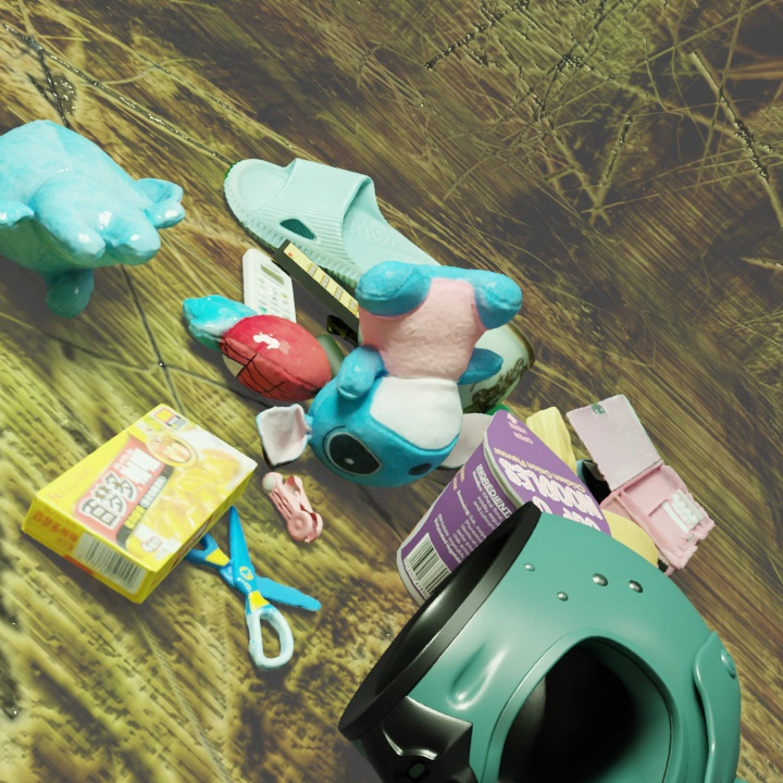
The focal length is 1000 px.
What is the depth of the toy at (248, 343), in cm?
77.9
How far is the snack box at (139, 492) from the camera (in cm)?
57.5
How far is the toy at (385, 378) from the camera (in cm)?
74.0
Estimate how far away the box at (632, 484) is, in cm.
99.8
